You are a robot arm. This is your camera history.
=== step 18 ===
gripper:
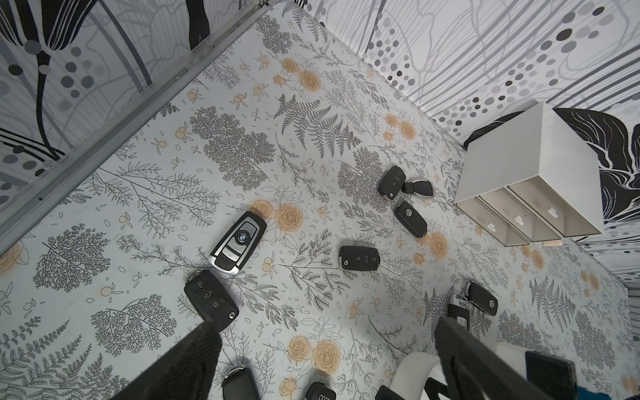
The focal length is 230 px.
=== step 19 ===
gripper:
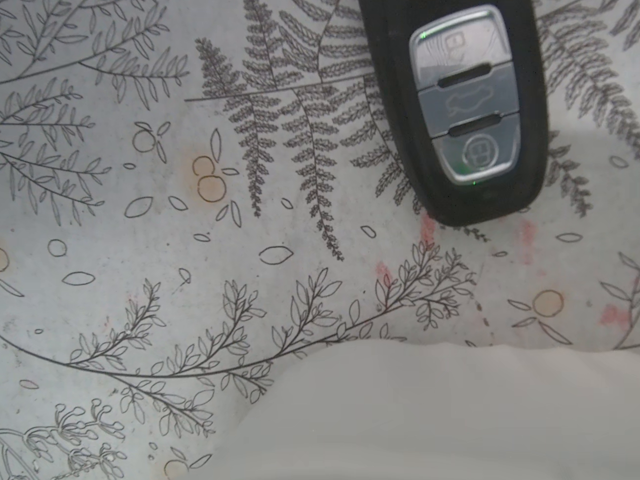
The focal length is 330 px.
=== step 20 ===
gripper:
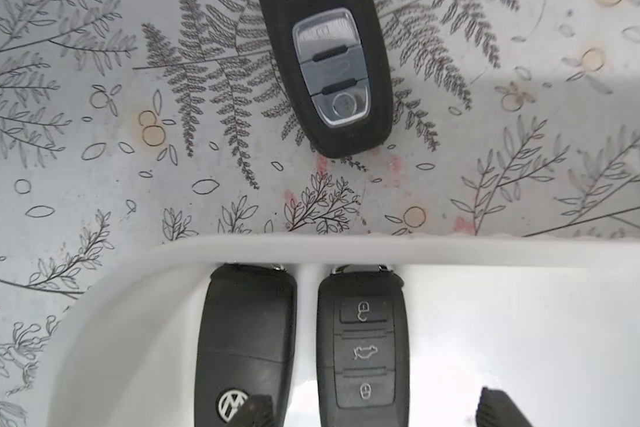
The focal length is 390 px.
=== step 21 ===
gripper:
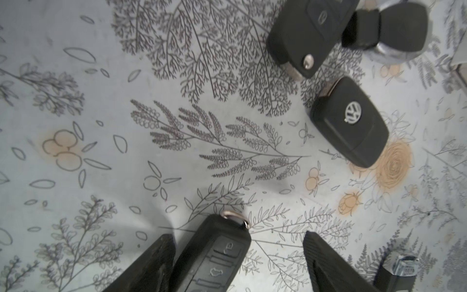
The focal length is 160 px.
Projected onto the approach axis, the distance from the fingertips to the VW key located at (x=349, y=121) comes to 3.4 cm.
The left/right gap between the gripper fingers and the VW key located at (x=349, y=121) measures 6.9 cm to the right.
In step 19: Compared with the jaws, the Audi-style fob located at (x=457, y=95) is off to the right.
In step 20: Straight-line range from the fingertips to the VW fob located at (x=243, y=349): 6.4 cm.
